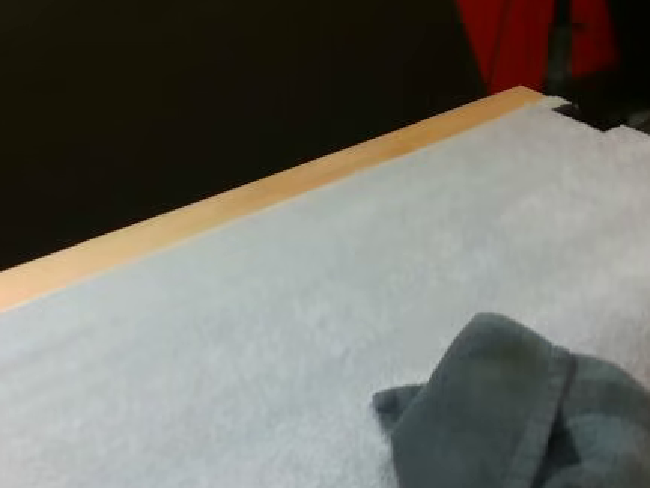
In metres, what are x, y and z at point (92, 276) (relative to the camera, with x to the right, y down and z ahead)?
(-0.180, 0.026, 0.724)

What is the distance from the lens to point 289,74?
3.258 feet

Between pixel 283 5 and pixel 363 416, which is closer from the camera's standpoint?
pixel 363 416

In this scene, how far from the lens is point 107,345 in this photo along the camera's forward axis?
25.70 inches

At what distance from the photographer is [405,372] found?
59.9 centimetres

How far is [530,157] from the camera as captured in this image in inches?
32.11

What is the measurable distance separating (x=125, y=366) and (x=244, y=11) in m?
0.442

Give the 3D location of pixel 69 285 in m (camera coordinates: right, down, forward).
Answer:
(-0.195, 0.032, 0.718)

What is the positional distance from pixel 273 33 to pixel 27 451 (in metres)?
0.536

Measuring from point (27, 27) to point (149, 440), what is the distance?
0.438 meters

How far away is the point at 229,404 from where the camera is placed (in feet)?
1.938

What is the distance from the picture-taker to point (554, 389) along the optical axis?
53.2 centimetres

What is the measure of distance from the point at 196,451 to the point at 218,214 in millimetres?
271

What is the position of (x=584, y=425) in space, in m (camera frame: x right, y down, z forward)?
(0.149, 0.104, 0.517)

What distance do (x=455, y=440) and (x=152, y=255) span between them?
32.0 cm

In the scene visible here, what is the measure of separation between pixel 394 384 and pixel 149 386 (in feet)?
0.535

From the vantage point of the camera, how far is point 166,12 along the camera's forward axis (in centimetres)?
89.8

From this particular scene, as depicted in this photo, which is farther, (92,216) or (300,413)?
(92,216)

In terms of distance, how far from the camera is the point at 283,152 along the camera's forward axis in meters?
1.023

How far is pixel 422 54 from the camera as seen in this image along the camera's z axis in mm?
1072

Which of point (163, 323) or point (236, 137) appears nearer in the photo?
point (163, 323)
